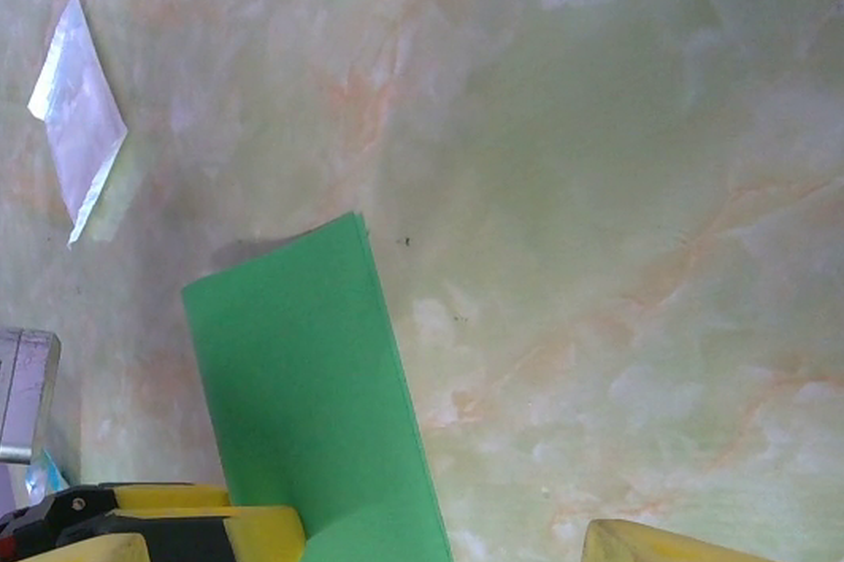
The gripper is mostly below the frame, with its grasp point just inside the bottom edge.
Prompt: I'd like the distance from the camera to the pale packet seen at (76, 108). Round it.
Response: 35 cm.

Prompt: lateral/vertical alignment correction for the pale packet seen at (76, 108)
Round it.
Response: Needs 16 cm left and 3 cm up to point at the pale packet seen at (76, 108).

